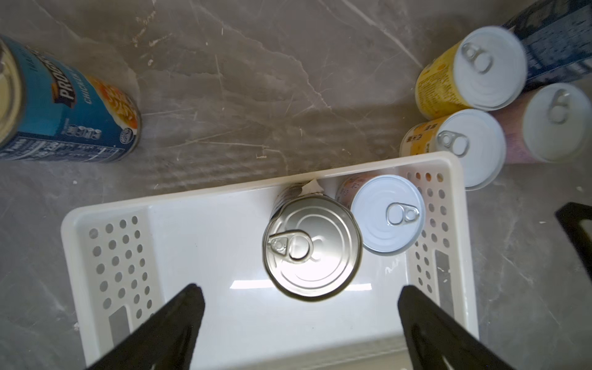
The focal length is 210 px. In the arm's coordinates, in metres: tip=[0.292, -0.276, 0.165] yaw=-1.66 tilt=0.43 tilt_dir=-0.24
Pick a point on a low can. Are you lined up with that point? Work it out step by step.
Low can: pixel (68, 117)
Where the gripper would land: (292, 249)
Gap right in the picture ~ -0.175 m
Gap up in the picture ~ 0.094 m
Picture right, in the arm's axes = (cos(yaw), sin(yaw)) = (cos(-1.66), sin(-1.66)) = (-0.089, -0.996)
Picture up, in the arm's axes = (-sin(yaw), cos(yaw)) = (0.996, -0.089)
Move = gap right * picture right + gap up * picture up = -0.175 * (-0.089, -0.996) + 0.094 * (0.996, -0.089) = (0.109, 0.166) m
New position = tip + move = (0.292, -0.276) + (0.109, 0.166) = (0.401, -0.110) m
Distance to move = sqrt(0.109**2 + 0.166**2) = 0.199 m
Lined up (within 0.02 m)? 0.199 >= 0.02, so no
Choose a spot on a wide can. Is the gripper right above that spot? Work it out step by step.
Wide can: pixel (311, 236)
Where the gripper would land: (292, 249)
Gap right in the picture ~ 0.014 m
Gap up in the picture ~ 0.008 m
Picture right, in the arm's axes = (cos(yaw), sin(yaw)) = (cos(-1.66), sin(-1.66)) = (-0.089, -0.996)
Picture up, in the arm's axes = (-sin(yaw), cos(yaw)) = (0.996, -0.089)
Move = gap right * picture right + gap up * picture up = 0.014 * (-0.089, -0.996) + 0.008 * (0.996, -0.089) = (0.007, -0.015) m
New position = tip + move = (0.292, -0.276) + (0.007, -0.015) = (0.299, -0.291) m
Distance to move = sqrt(0.007**2 + (-0.015)**2) = 0.017 m
Lined up (within 0.02 m)? 0.017 < 0.02, so yes
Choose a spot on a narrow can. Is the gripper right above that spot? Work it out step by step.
Narrow can: pixel (475, 76)
Where the gripper would land: (292, 249)
Gap right in the picture ~ 0.183 m
Gap up in the picture ~ 0.140 m
Picture right, in the arm's axes = (cos(yaw), sin(yaw)) = (cos(-1.66), sin(-1.66)) = (-0.089, -0.996)
Picture up, in the arm's axes = (-sin(yaw), cos(yaw)) = (0.996, -0.089)
Move = gap right * picture right + gap up * picture up = 0.183 * (-0.089, -0.996) + 0.140 * (0.996, -0.089) = (0.123, -0.195) m
New position = tip + move = (0.292, -0.276) + (0.123, -0.195) = (0.415, -0.471) m
Distance to move = sqrt(0.123**2 + (-0.195)**2) = 0.231 m
Lined up (within 0.02 m)? 0.231 >= 0.02, so no
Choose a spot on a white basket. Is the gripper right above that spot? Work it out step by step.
White basket: pixel (198, 230)
Where the gripper would land: (292, 249)
Gap right in the picture ~ -0.109 m
Gap up in the picture ~ -0.014 m, after correcting for the viewing angle (in raw pixels, the point is above the landing spot)
Picture right, in the arm's axes = (cos(yaw), sin(yaw)) = (cos(-1.66), sin(-1.66)) = (-0.089, -0.996)
Picture up, in the arm's axes = (-sin(yaw), cos(yaw)) = (0.996, -0.089)
Move = gap right * picture right + gap up * picture up = -0.109 * (-0.089, -0.996) + (-0.014) * (0.996, -0.089) = (-0.004, 0.110) m
New position = tip + move = (0.292, -0.276) + (-0.004, 0.110) = (0.288, -0.166) m
Distance to move = sqrt((-0.004)**2 + 0.110**2) = 0.110 m
Lined up (within 0.02 m)? 0.110 >= 0.02, so no
